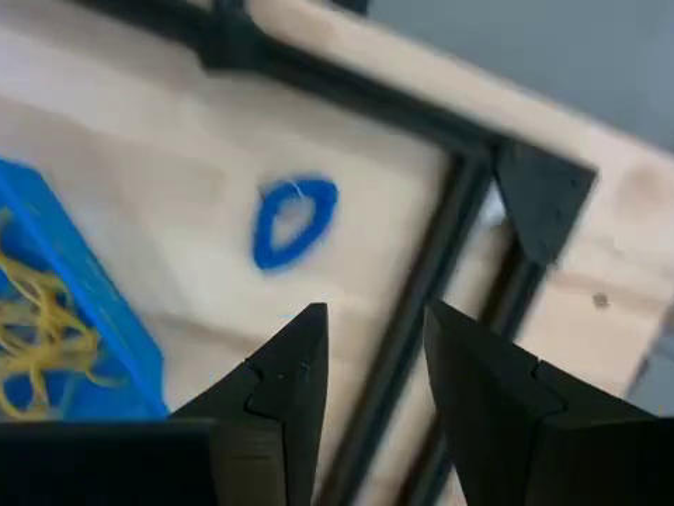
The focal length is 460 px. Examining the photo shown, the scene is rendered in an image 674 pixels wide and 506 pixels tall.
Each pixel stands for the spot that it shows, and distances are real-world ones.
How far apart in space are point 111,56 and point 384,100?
13.6 centimetres

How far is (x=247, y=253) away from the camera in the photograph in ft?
0.850

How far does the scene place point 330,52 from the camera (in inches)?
9.36

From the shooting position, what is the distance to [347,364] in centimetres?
28.5

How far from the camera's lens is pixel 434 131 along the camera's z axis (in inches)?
9.36

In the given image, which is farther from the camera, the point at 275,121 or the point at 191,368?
the point at 191,368

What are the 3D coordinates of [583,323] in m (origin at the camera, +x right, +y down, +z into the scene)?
(0.163, 0.047, 0.300)

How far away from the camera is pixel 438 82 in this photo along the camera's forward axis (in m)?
0.248

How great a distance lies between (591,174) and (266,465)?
0.257 m

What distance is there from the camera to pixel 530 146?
241 mm

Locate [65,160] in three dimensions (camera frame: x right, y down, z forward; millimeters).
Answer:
(-139, -47, 233)

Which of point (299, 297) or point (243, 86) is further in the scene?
point (299, 297)

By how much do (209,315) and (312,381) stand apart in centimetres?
20.2

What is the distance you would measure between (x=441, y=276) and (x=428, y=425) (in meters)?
0.110

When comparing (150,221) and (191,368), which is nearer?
(150,221)

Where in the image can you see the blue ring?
(292, 222)

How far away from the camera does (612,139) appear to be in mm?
270

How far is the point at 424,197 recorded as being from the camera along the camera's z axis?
0.263 meters
